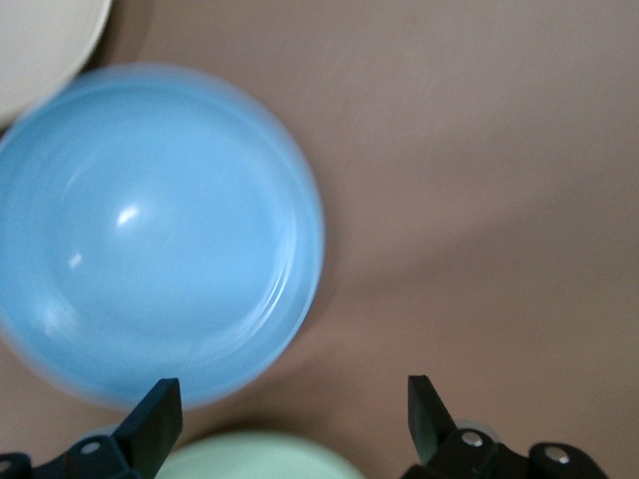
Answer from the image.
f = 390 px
Question: Pick the nearer of the spot at pixel (20, 337) and the spot at pixel (610, 428). Reply in plain English.
Answer: That would be the spot at pixel (20, 337).

Question: Depth estimate for the spot at pixel (530, 239), please. Use cm. Reply in plain English.
Answer: I'd say 26.8 cm.

Question: depth from camera for the spot at pixel (466, 285)
Use cm. Reply in plain English.
Answer: Looks like 26.9 cm.

Question: How far from the camera would you say the spot at pixel (380, 349) is, in cm? Reply in plain English.
Answer: Its depth is about 27.0 cm.

Question: In this picture, how far from the camera is the spot at pixel (391, 100), in cm? Reply in plain English.
Answer: The spot at pixel (391, 100) sits about 25.0 cm away.

Question: Along the viewing direction, how far away is the spot at pixel (420, 98), in cm? Reply in plain English.
Answer: The spot at pixel (420, 98) sits about 25.1 cm away.

